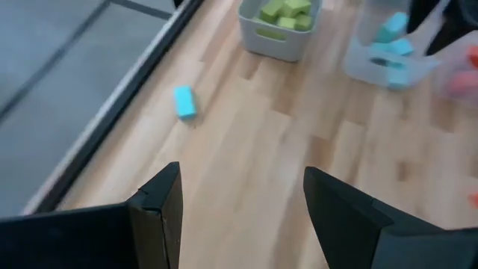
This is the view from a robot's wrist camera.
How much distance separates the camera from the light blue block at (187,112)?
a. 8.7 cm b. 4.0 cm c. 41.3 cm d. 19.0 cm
c
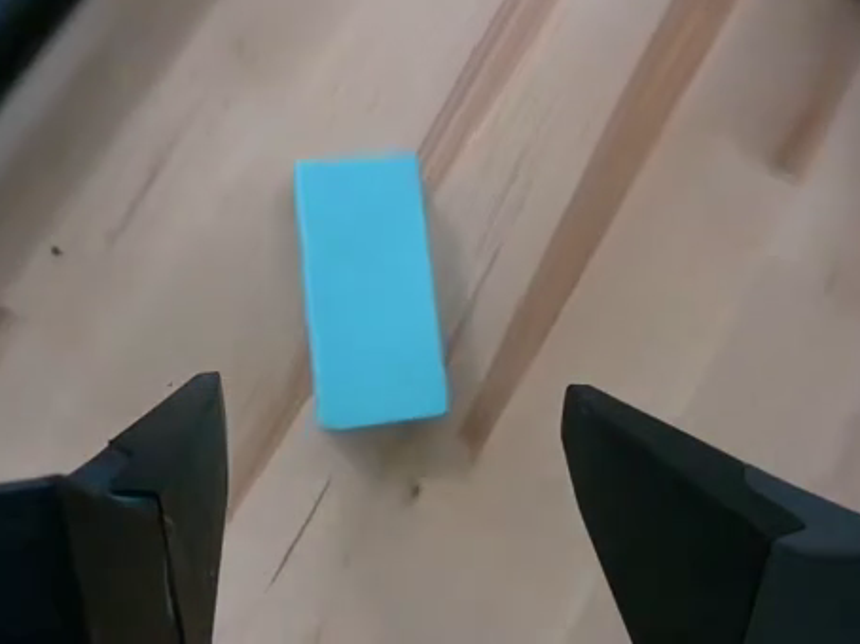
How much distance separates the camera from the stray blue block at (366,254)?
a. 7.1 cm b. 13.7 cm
b
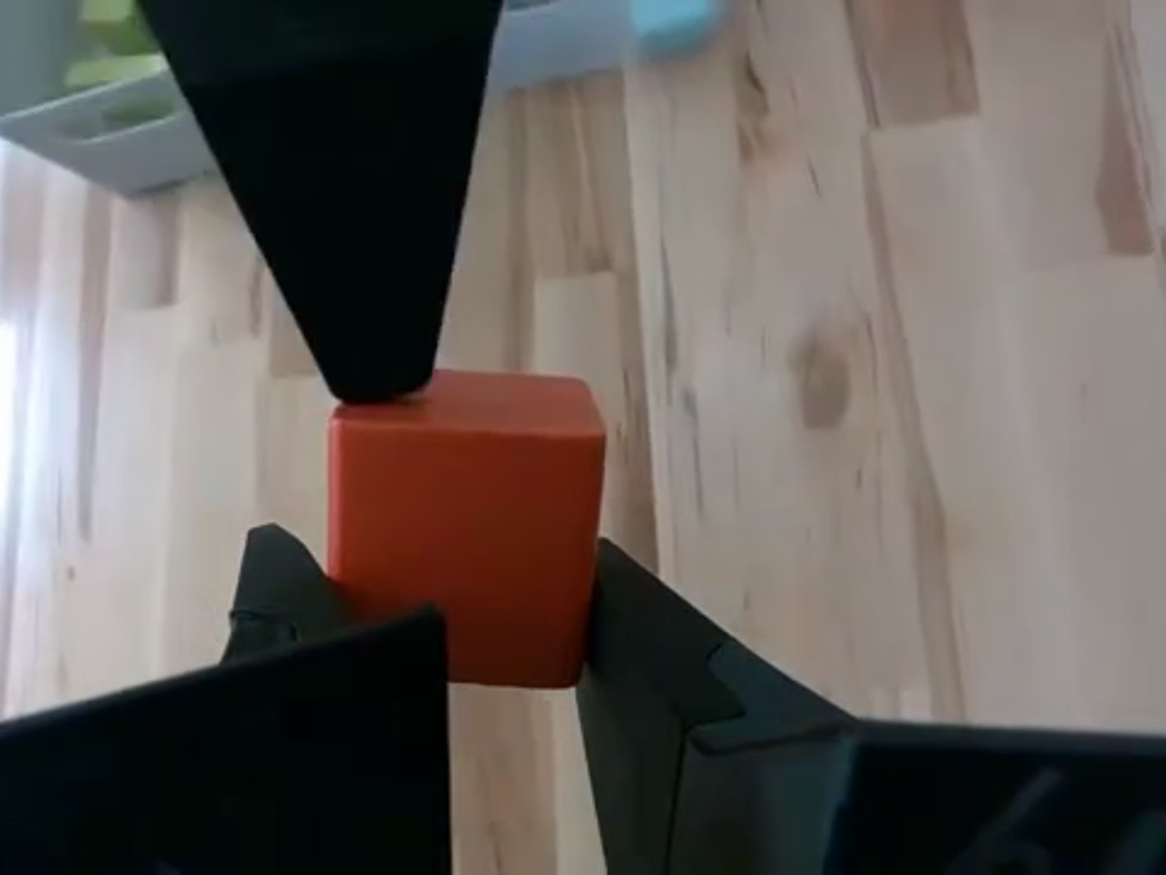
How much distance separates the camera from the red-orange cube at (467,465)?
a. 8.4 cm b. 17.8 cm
a
